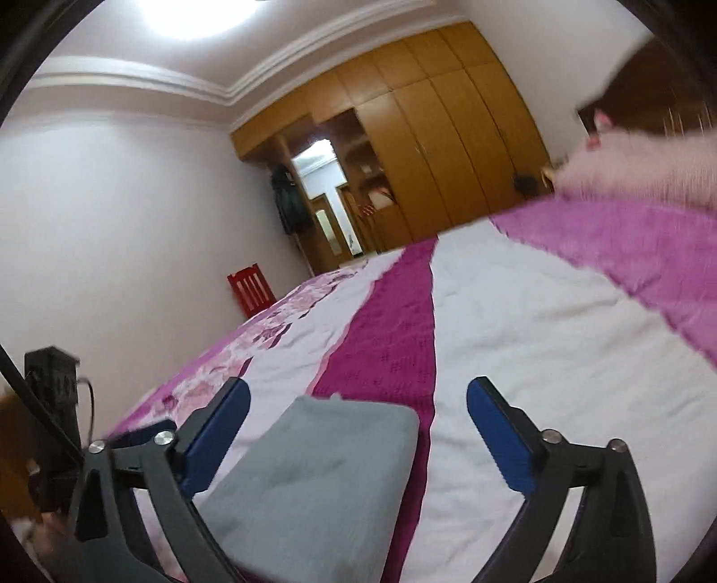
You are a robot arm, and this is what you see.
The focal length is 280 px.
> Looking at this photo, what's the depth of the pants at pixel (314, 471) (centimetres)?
I'd estimate 20.2 cm.
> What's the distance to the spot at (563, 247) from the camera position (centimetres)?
The spot at (563, 247) sits about 47.0 cm away.
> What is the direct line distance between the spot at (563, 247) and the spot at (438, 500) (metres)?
The distance is about 0.562 m.
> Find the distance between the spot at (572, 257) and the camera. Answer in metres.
I'd say 0.404 m.
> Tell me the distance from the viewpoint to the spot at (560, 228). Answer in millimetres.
That's 600 mm.
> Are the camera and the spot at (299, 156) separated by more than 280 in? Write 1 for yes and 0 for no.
0
